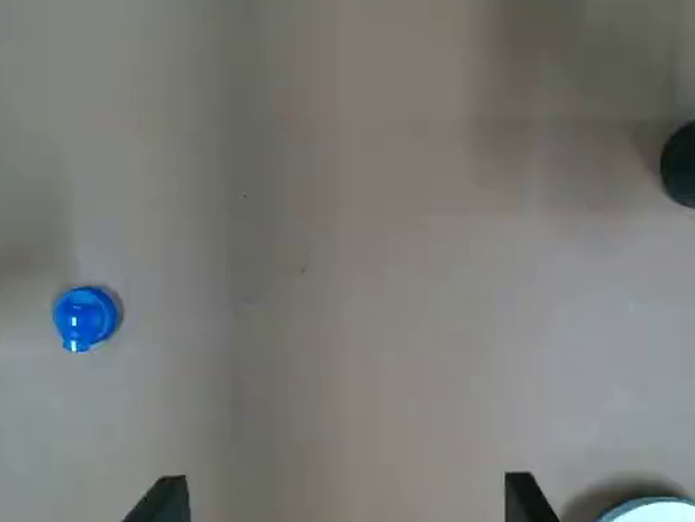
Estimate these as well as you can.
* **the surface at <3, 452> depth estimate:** 62.2 cm
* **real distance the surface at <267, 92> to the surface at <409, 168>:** 17.0 cm
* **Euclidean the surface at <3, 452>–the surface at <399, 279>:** 49.2 cm
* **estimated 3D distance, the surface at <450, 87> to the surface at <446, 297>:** 22.4 cm
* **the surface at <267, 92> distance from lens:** 58.3 cm
